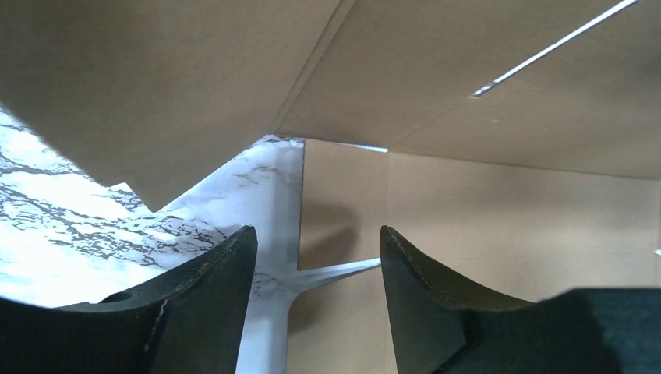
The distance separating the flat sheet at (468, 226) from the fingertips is 0.101 m.
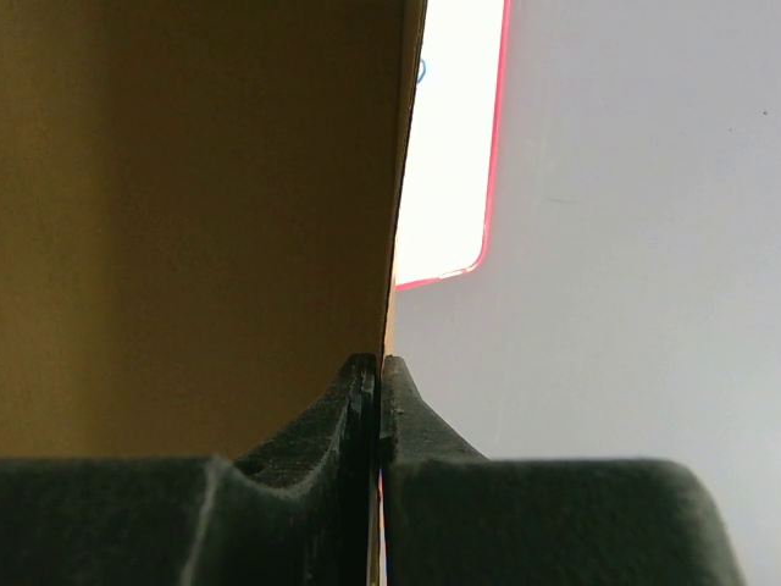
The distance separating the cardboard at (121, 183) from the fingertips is 0.113 m.
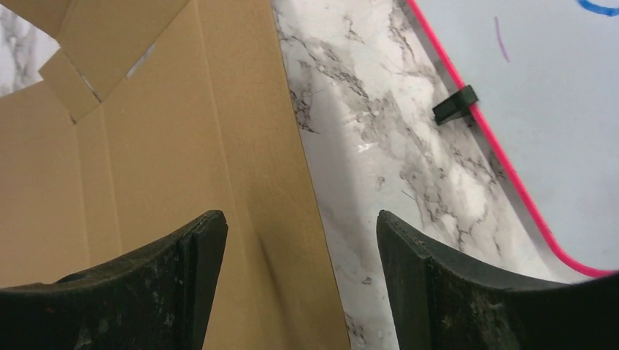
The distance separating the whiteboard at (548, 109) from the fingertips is 0.160 m.
